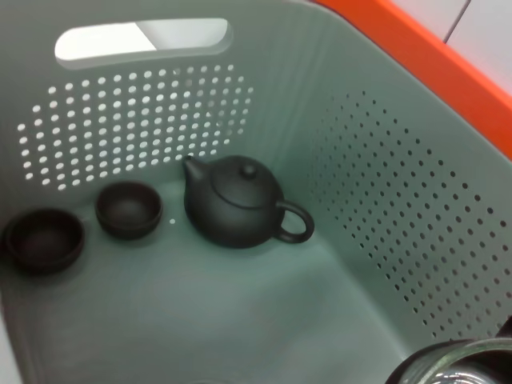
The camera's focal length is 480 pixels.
(1) What is the Euclidean distance between the grey-green storage bin @ <402, 270> and the black teapot @ <235, 203>?
(a) 13.2 centimetres (b) 22.8 centimetres
Solution: (a)
(2) Find the depth of the black teapot.
(a) 20.4 centimetres (b) 36.6 centimetres
Solution: (b)
(3) Before I do anything, I need to know how wide the black teapot is.
(a) 8.3 centimetres (b) 4.2 centimetres (c) 2.1 centimetres
Solution: (a)
